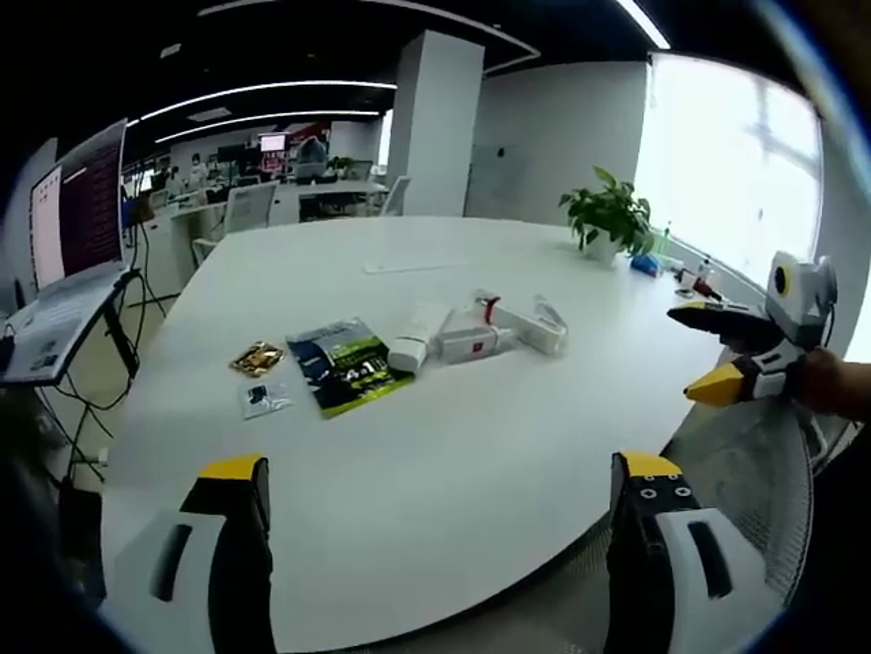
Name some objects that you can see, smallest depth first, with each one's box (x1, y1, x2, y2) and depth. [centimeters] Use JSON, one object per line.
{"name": "small white packet", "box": [240, 382, 294, 420], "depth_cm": 27.4}
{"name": "gold foil packet", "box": [230, 341, 286, 377], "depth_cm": 33.0}
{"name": "white bottle", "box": [388, 302, 450, 373], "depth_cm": 33.7}
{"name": "green potted plant", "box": [559, 166, 653, 266], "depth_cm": 84.9}
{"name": "blue object", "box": [630, 253, 660, 277], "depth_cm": 97.8}
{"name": "office chair", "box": [192, 238, 218, 270], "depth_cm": 137.1}
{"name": "office chair", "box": [225, 181, 279, 234], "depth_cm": 139.6}
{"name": "office chair", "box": [378, 176, 411, 217], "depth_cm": 199.3}
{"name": "office chair", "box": [344, 161, 373, 181], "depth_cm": 347.5}
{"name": "computer monitor", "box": [216, 144, 246, 162], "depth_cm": 351.4}
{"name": "computer monitor", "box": [260, 134, 286, 153], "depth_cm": 366.6}

